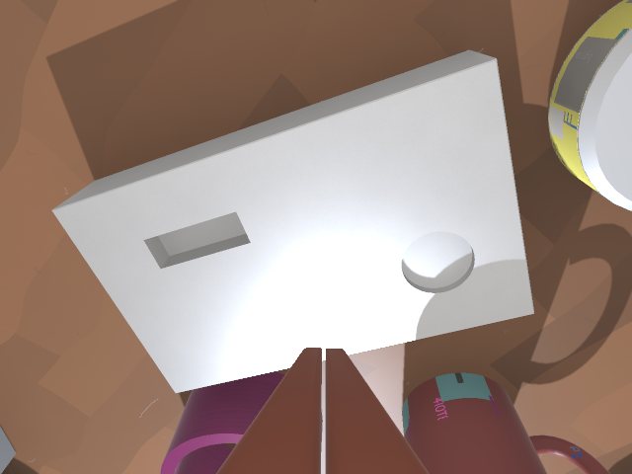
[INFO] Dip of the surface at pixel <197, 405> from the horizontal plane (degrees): 89
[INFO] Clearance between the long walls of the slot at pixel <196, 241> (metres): 0.015
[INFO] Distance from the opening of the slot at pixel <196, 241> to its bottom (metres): 0.011
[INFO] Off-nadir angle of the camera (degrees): 28
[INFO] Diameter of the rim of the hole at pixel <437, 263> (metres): 0.031
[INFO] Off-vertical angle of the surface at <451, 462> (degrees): 2
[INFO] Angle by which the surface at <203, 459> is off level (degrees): 90
